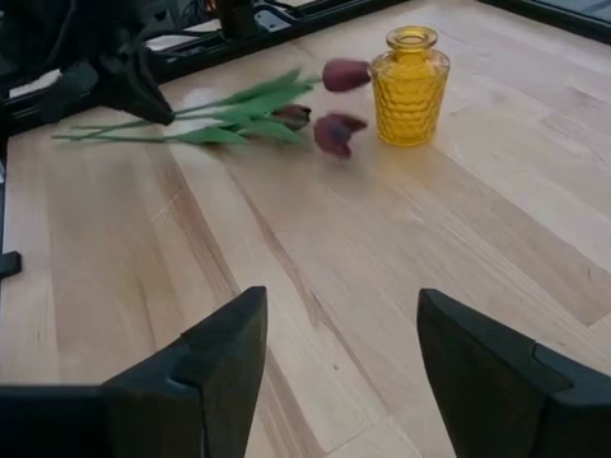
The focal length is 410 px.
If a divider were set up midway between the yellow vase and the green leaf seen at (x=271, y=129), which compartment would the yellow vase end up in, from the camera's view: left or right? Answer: Right
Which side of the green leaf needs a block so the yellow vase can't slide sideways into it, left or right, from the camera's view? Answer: Right
